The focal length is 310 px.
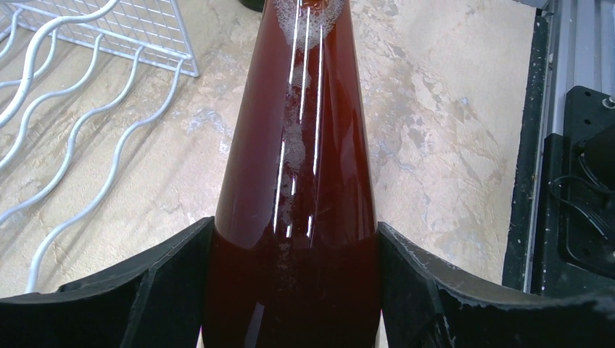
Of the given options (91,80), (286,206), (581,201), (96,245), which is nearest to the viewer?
(286,206)

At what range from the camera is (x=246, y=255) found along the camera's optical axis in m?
0.105

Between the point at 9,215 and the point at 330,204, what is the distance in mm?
244

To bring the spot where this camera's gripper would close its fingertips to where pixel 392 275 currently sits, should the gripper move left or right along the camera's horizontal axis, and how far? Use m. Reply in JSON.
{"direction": "right", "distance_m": 0.036}

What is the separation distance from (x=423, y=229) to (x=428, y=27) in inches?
10.00

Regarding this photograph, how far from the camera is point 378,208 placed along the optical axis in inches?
10.20

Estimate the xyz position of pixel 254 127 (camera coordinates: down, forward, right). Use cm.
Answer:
(-1.7, 11.0, -2.0)

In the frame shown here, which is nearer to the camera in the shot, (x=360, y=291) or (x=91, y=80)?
(x=360, y=291)

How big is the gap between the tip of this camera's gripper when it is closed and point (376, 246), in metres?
0.043

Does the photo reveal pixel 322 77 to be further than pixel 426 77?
No

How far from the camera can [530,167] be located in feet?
0.962

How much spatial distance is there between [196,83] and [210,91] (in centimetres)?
1.8

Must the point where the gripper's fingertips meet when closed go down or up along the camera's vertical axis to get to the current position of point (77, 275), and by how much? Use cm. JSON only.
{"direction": "down", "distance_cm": 4.5}

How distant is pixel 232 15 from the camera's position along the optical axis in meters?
0.351

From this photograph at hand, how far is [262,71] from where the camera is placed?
113mm

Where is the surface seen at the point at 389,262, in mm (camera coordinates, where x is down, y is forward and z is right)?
(32, 114, 29)

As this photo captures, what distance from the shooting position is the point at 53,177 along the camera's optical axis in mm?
246

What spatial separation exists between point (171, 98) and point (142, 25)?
0.068 m

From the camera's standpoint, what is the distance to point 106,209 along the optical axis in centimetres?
23.9

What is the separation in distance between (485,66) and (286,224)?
0.349 meters

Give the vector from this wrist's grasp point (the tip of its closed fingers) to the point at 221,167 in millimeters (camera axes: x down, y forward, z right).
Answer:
(-31, 115, -68)

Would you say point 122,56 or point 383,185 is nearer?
point 383,185

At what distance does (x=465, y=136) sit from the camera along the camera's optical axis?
0.987ft

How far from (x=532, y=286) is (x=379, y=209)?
0.432ft

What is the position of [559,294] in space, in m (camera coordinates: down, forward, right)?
(0.091, 0.236, 0.189)

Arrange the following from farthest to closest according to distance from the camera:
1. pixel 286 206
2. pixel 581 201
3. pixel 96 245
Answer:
pixel 581 201
pixel 96 245
pixel 286 206

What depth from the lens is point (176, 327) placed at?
0.100 m
